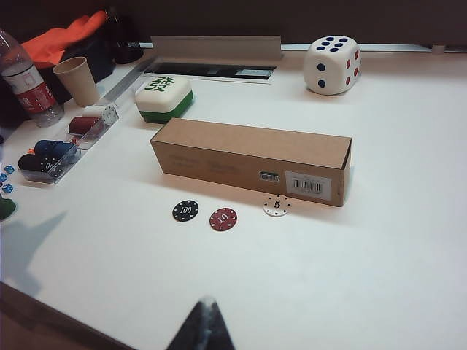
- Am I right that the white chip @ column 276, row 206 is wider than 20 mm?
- yes
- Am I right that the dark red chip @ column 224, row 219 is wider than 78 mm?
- no
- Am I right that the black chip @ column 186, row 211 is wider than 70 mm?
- no
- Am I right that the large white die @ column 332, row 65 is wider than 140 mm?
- no
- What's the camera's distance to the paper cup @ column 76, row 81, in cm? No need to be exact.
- 73 cm, roughly.
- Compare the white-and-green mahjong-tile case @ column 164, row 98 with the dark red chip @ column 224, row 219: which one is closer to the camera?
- I'd say the dark red chip.
